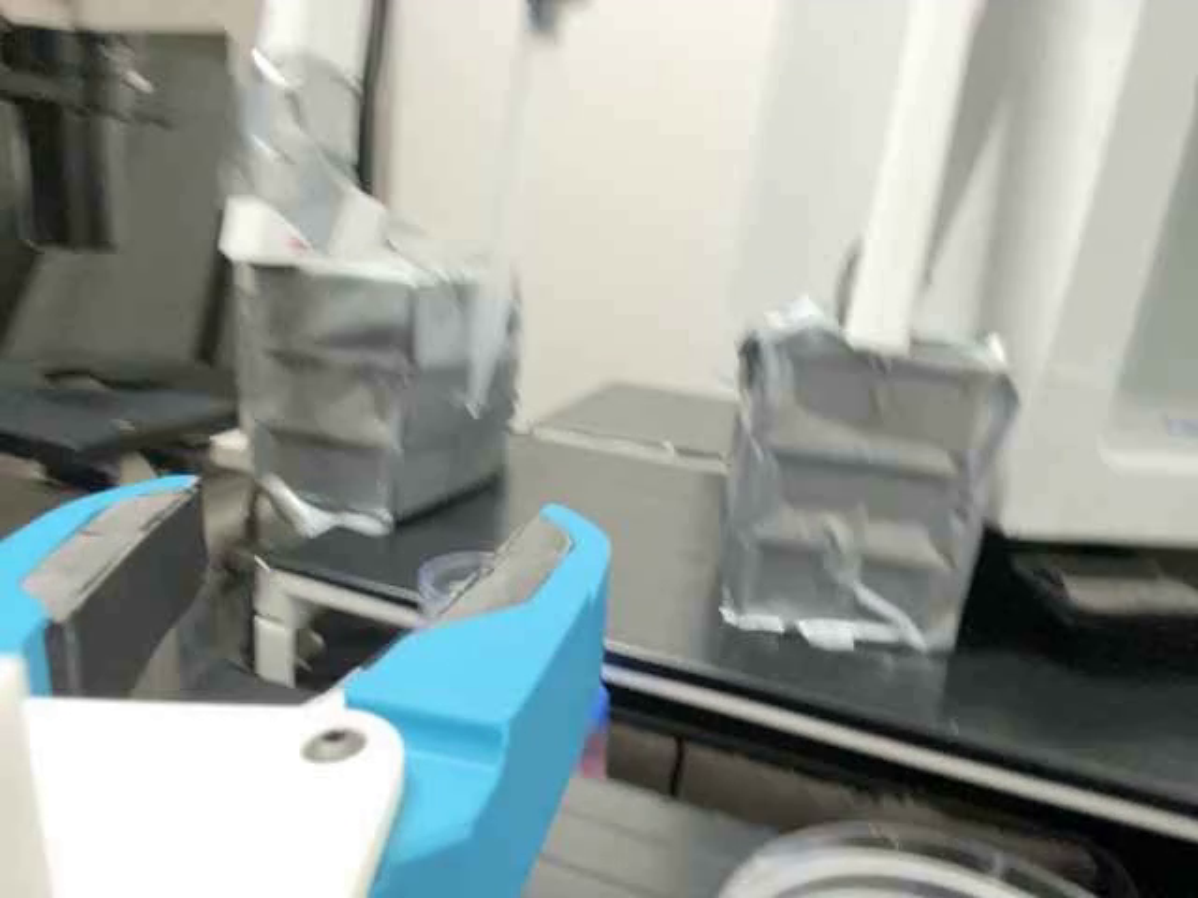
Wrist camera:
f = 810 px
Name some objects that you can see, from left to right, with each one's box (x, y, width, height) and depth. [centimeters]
- gray taped box: [236, 254, 284, 266], 36.6 cm
- gray taped box: [721, 303, 295, 348], 29.8 cm
- white machine: [738, 0, 460, 546], 30.1 cm

